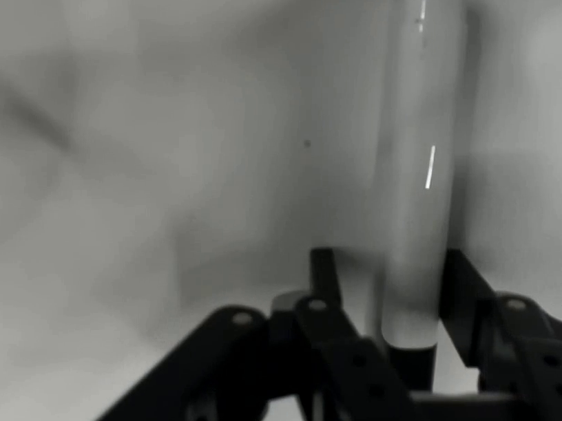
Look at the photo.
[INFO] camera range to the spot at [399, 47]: 14.2 cm
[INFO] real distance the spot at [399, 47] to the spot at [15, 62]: 10.7 cm
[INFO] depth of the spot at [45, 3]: 13.9 cm
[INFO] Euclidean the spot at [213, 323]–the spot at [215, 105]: 6.5 cm
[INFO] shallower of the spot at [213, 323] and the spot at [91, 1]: the spot at [213, 323]
